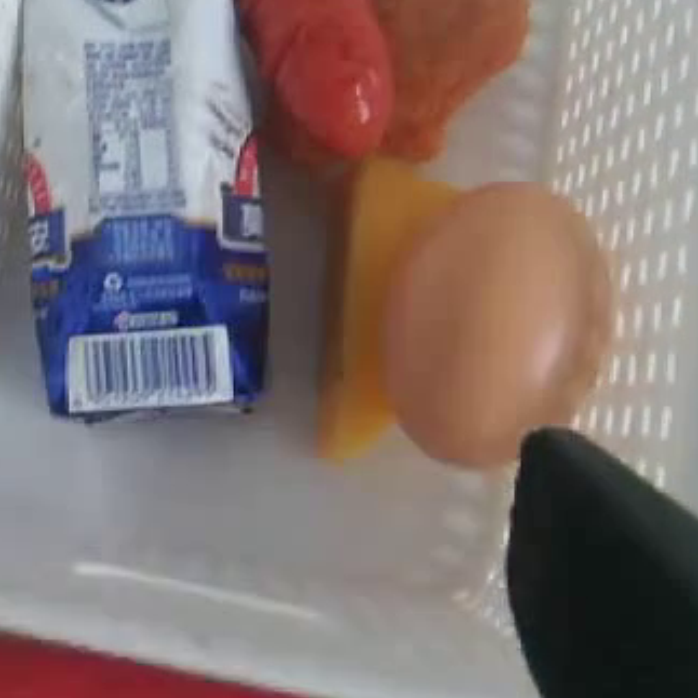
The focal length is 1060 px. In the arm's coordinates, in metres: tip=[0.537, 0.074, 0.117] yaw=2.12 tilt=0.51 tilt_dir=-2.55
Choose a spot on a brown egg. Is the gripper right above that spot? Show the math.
Brown egg: pixel (500, 299)
Going straight down, the gripper lands at: (209, 437)
Offset right in the picture: about 0.053 m
Offset up in the picture: about 0.029 m
Picture right, in the arm's axes = (cos(yaw), sin(yaw)) = (cos(2.12), sin(2.12)) = (-0.522, 0.853)
Picture up, in the arm's axes = (-sin(yaw), cos(yaw)) = (-0.853, -0.522)
Move = offset right * picture right + offset up * picture up = 0.053 * (-0.522, 0.853) + 0.029 * (-0.853, -0.522) = (-0.052, 0.030) m
Goal = tip + move = (0.537, 0.074) + (-0.052, 0.030) = (0.485, 0.104) m
Length of the move = sqrt((-0.052)^2 + 0.030^2) = 0.060 m
Lined up (within 0.02 m)? 0.060 >= 0.02, so no
